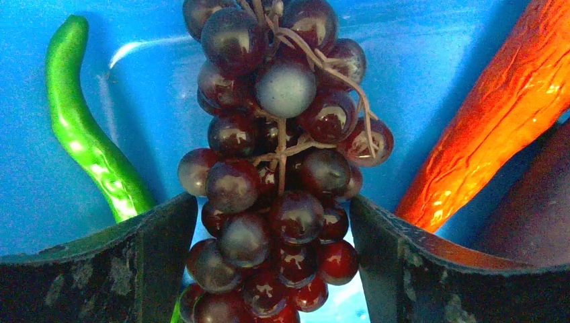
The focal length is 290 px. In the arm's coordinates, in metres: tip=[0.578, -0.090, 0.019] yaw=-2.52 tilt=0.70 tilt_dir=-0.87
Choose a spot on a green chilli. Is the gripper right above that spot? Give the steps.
Green chilli: at (86, 142)
Going straight down, the gripper lands at: (272, 197)
Gap right in the picture ≈ -0.080 m
Gap up in the picture ≈ 0.029 m
Picture right, in the arm's axes = (cos(yaw), sin(yaw)) = (cos(-2.52), sin(-2.52)) = (-0.813, -0.582)
Picture up, in the arm's axes = (-sin(yaw), cos(yaw)) = (0.582, -0.813)
Move = gap right · picture right + gap up · picture up = -0.080 · (-0.813, -0.582) + 0.029 · (0.582, -0.813) = (0.082, 0.023) m
New position = tip + move = (0.578, -0.090) + (0.082, 0.023) = (0.660, -0.067) m
Length of the move = √(0.082² + 0.023²) = 0.085 m
Lined up (within 0.02 m)? 0.085 ≥ 0.02, so no
